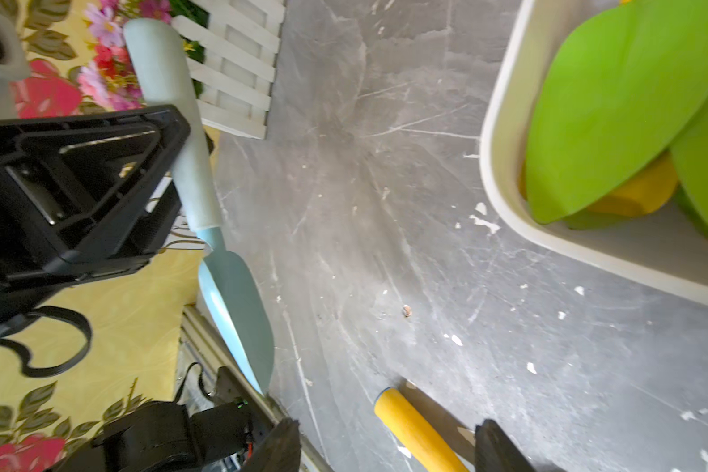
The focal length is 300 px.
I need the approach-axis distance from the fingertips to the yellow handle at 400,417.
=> 9.8 centimetres ahead.
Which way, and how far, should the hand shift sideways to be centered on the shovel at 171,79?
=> Just about 11.5 centimetres left.
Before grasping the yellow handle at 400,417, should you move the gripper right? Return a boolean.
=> true
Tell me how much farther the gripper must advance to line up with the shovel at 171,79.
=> About 12.4 centimetres along the axis.
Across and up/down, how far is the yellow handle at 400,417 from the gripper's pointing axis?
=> It's 1.4 centimetres right and 11.7 centimetres down.
